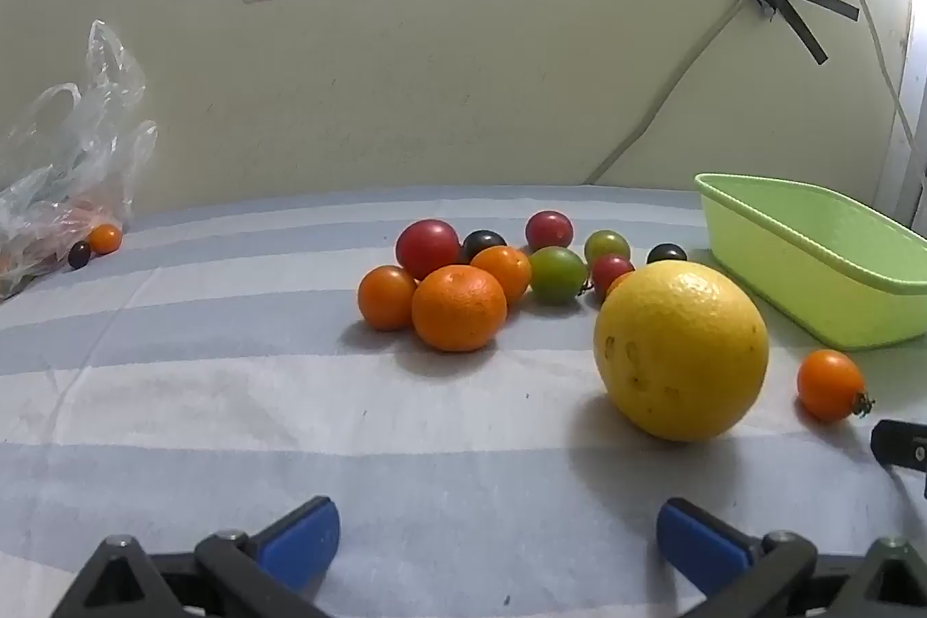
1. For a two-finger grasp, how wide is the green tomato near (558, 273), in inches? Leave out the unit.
1.1
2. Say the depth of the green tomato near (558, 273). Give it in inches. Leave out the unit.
9.9
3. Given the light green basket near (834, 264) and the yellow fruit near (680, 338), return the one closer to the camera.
yellow fruit
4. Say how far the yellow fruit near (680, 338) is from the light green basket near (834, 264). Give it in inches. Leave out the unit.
5.1
